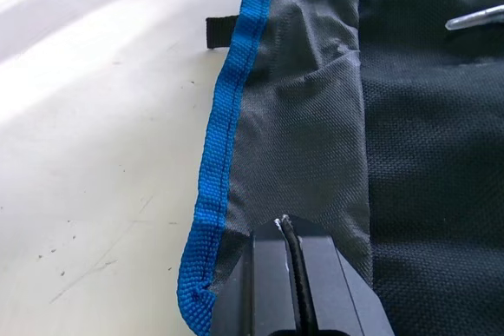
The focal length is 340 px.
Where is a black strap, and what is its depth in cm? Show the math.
Pixel: (219, 28)
Endpoints: (221, 18), (222, 46)
Apparent size = √((222 - 221)² + (46 - 18)²) = 28 px
Actual size ≈ 1.3 cm
Depth = focal length · actual size / apparent size = 340 · 1.3 / 28 = 15.8 cm
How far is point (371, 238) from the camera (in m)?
0.099
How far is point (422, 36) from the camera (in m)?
0.146
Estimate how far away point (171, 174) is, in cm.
12.8
